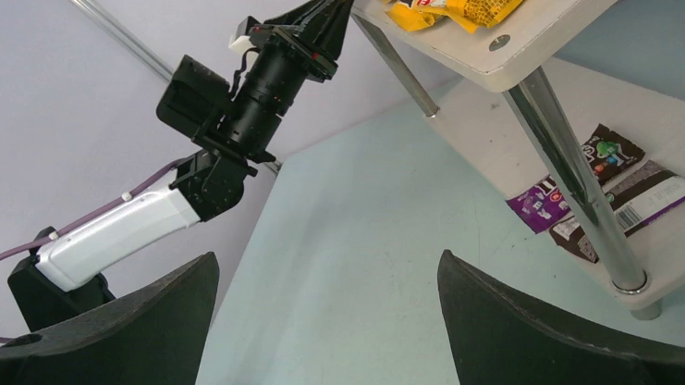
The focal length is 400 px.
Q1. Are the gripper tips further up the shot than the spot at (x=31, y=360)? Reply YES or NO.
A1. YES.

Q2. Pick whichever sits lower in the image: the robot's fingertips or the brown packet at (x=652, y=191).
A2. The robot's fingertips are lower in the image.

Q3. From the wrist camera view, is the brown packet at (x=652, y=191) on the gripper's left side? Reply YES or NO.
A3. NO.

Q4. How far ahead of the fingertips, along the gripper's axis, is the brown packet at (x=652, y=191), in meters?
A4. Around 0.176 meters forward.

